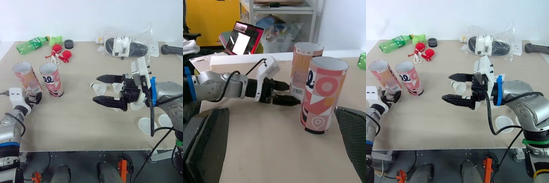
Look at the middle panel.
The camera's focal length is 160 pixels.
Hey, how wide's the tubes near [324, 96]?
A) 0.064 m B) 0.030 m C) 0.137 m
A
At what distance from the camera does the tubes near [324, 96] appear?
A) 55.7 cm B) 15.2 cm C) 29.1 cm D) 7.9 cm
C
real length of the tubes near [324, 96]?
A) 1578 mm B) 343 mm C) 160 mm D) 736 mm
C
